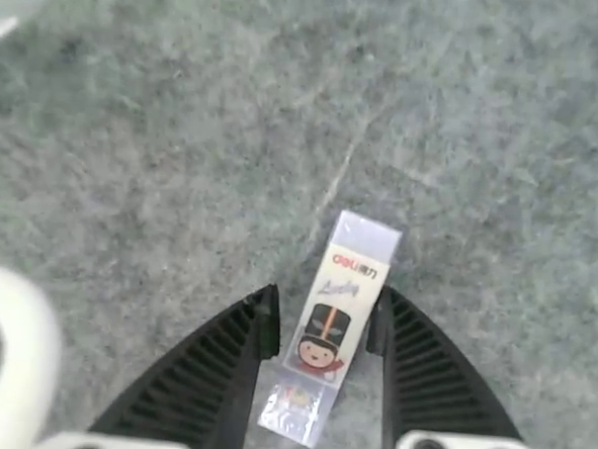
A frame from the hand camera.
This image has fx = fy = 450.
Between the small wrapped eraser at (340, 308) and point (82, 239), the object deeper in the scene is point (82, 239).
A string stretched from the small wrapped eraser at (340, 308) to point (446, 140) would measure 6 centimeters.
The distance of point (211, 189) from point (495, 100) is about 8 centimeters.
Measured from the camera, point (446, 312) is 13 centimeters away.
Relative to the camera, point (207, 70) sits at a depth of 13 centimeters.
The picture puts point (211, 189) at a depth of 13 centimeters.
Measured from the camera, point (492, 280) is 13 centimeters away.
